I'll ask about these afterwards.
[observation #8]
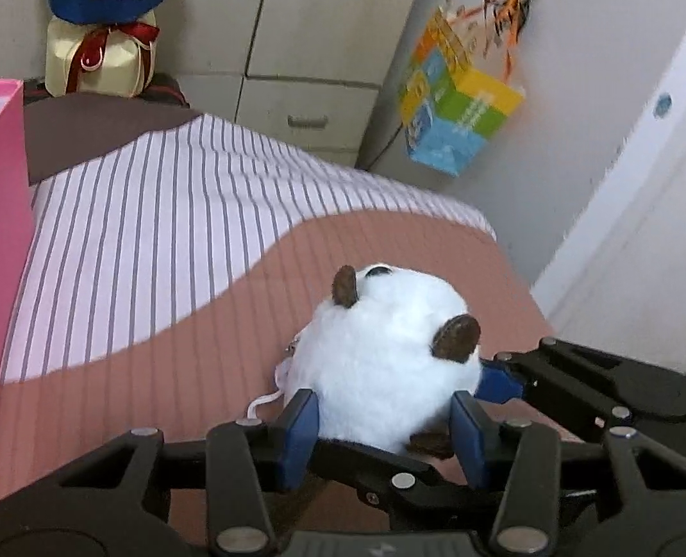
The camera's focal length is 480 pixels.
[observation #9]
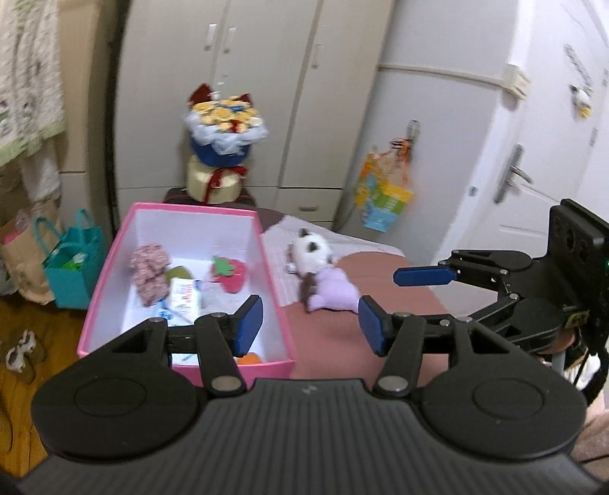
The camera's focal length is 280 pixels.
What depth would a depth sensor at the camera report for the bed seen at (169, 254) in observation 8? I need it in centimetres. 30.2
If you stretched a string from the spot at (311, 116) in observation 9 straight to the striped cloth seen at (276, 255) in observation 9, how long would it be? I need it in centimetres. 78.8
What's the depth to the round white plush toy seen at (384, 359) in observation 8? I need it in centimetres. 15.0
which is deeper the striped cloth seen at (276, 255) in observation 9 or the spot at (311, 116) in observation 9 spot at (311, 116) in observation 9
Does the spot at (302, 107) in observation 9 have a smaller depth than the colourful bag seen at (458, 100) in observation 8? no
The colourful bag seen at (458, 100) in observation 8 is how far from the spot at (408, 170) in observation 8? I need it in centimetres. 39.0
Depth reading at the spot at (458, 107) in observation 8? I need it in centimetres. 69.7
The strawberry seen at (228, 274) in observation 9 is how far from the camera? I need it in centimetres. 42.6
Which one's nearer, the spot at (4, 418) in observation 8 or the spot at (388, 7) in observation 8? spot at (4, 418) in observation 8
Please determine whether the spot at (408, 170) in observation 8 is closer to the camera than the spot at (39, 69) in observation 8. no
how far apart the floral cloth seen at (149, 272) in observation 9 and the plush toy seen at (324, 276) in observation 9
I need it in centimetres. 29.0
